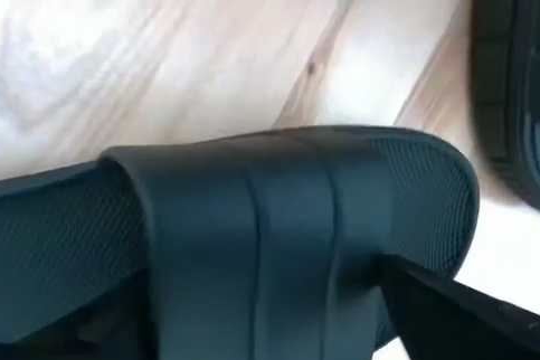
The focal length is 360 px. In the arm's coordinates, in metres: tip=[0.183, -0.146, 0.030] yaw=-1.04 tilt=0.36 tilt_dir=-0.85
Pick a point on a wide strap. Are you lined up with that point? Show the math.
Wide strap: pixel (256, 246)
Spot straight below the gripper: (281, 268)
Gap right in the image: about -0.013 m
Gap up in the image: about 0.013 m
Image right, in the arm's axes = (cos(yaw), sin(yaw)) = (cos(-1.04), sin(-1.04)) = (0.506, -0.862)
Image up, in the arm's axes = (-sin(yaw), cos(yaw)) = (0.862, 0.506)
Move = gap right * image right + gap up * image up = -0.013 * (0.506, -0.862) + 0.013 * (0.862, 0.506) = (0.005, 0.018) m
Target = tip + move = (0.183, -0.146) + (0.005, 0.018) = (0.188, -0.128) m
Distance to move = sqrt(0.005^2 + 0.018^2) = 0.019 m
Lined up (within 0.02 m)? 0.019 < 0.02, so yes
